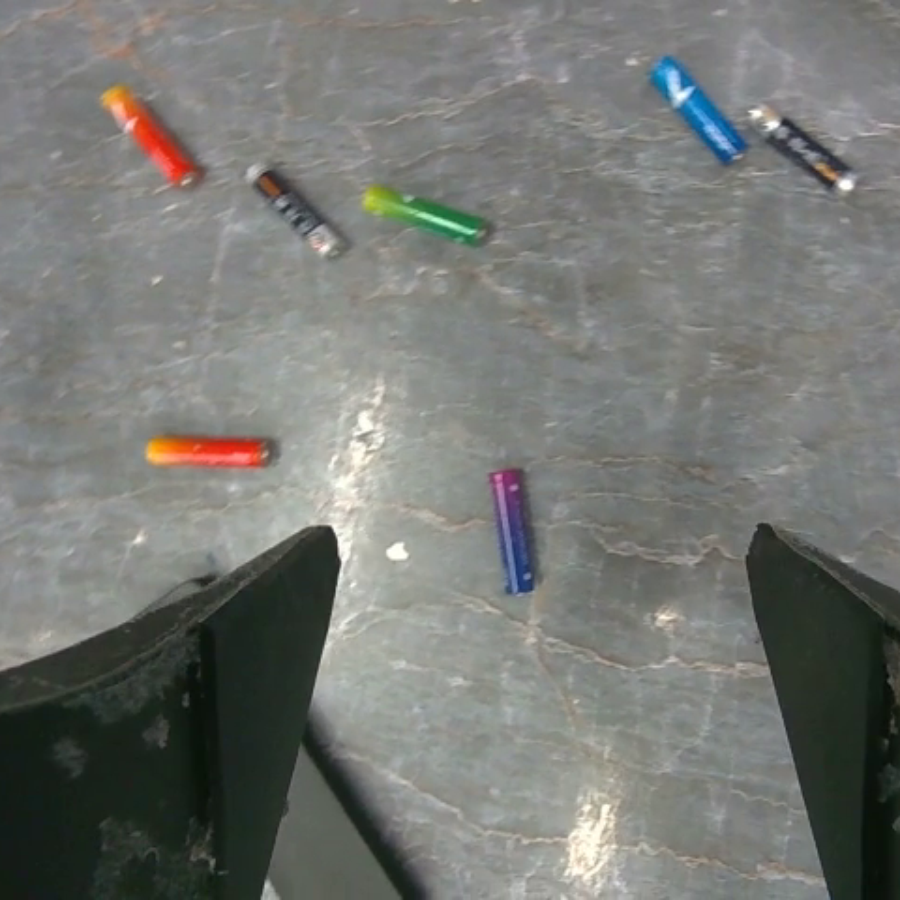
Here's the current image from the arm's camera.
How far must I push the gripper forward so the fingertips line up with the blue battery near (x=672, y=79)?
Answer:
about 172 mm
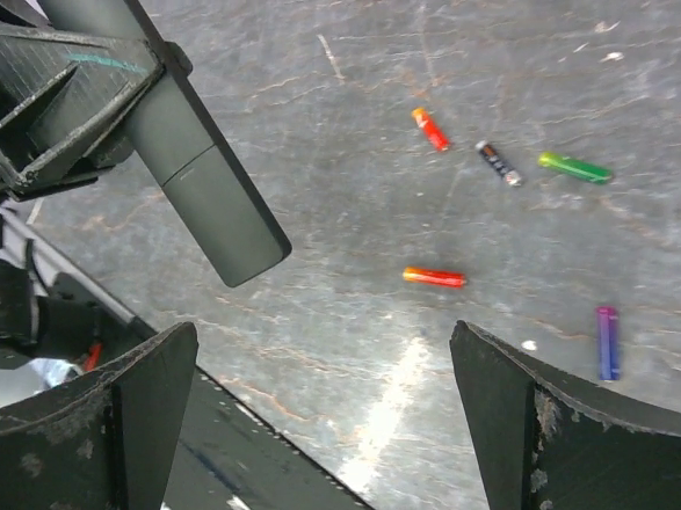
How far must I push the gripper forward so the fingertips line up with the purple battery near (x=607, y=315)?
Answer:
about 69 mm
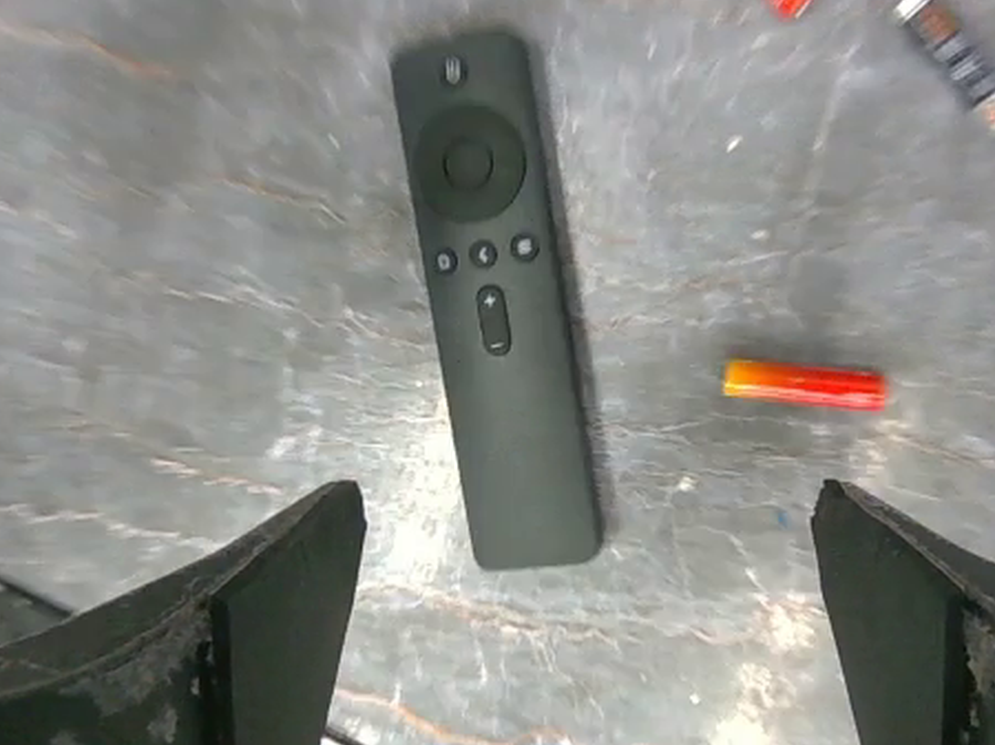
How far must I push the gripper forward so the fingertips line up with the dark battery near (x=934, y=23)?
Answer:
about 127 mm
